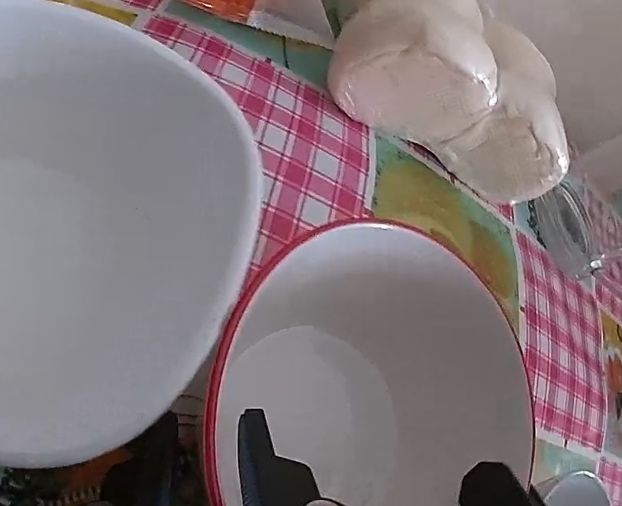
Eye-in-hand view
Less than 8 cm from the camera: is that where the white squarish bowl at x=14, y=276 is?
No.
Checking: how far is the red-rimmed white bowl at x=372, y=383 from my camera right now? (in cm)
16.3
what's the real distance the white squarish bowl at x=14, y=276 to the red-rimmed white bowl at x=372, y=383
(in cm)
12.8
